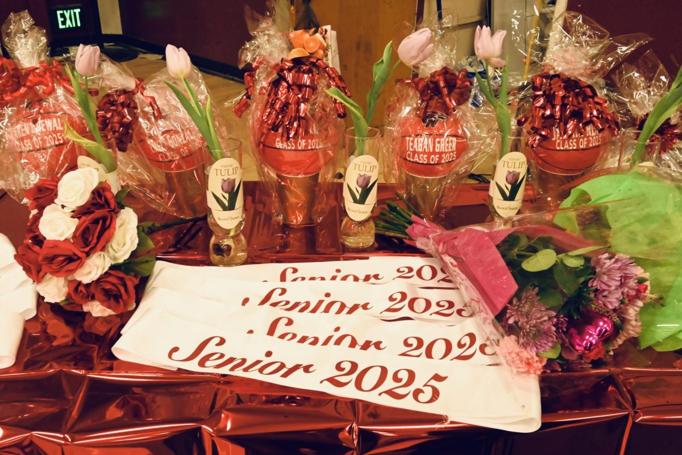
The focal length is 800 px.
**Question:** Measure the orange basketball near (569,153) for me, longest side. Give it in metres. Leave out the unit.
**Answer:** 0.14

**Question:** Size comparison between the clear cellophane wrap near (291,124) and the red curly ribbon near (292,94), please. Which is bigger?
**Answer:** clear cellophane wrap

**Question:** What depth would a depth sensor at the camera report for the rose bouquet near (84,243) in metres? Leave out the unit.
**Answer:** 1.16

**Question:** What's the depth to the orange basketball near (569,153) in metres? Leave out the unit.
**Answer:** 1.37

